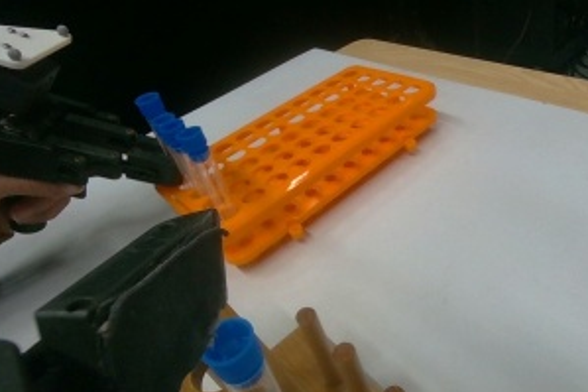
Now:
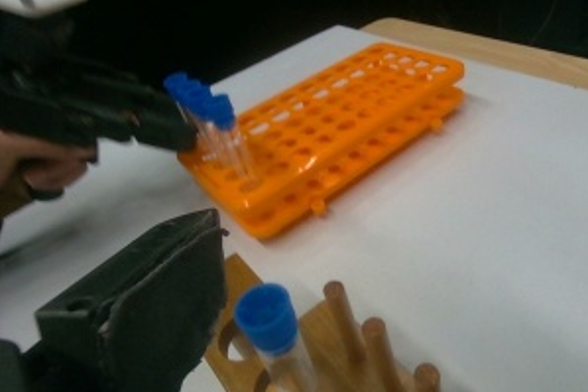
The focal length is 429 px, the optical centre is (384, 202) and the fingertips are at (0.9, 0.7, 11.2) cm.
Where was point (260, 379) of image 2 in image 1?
out of view
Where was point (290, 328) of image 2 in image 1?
[257, 360]
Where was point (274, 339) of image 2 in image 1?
[241, 372]
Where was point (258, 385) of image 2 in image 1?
out of view
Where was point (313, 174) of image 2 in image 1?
[290, 198]
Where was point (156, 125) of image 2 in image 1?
[143, 161]
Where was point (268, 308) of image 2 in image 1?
[234, 341]
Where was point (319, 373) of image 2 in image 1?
out of view
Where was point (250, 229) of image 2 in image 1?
[229, 256]
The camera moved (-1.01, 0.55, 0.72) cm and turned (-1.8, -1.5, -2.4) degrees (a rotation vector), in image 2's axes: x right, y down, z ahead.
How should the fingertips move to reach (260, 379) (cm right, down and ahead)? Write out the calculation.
Same point in image 1: out of view, so can't triangulate
Depth by eye ≈ 15.0 cm
Right of the camera = (x - centre x) · depth / focal length = (260 - 384) · 15.0 / 429 = -4.3 cm
Down from the camera = (y - centre y) · depth / focal length = (379 - 202) · 15.0 / 429 = 6.2 cm
Offset = (right, down, depth) - fingertips = (-4.3, 6.2, 15.0) - (0.9, 0.7, 11.2) = (-5.2, 5.5, 3.8) cm
Would the fingertips close on that exact spot? no
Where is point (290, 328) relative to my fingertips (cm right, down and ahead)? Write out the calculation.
Same point in image 1: (257, 360)
Lens distortion: small
Without the rotation = (257, 360) rotated by (1.8, 1.5, 2.4) degrees = (264, 339)
Shift in x = 264 - 290 = -26 px
Pixels from centre = 264 - 384 = -120 px
Depth = (focal length · move right - pixels from centre · move ahead) / shift = (429 · (-1.01) - (-120) · 0.72) / (-26) = (-433.29 - (-86.4)) / (-26) = -346.89 / (-26) = 13.3 cm
Right of the camera = (x - centre x) · depth / focal length = (290 - 384) · 13.3 / 429 = -2.9 cm
Down from the camera = (y - centre y) · depth / focal length = (328 - 202) · 13.3 / 429 = 3.9 cm
Offset = (right, down, depth) - fingertips = (-2.9, 3.9, 13.3) - (0.9, 0.7, 11.2) = (-3.8, 3.2, 2.1) cm
Would the fingertips close on that exact spot? no
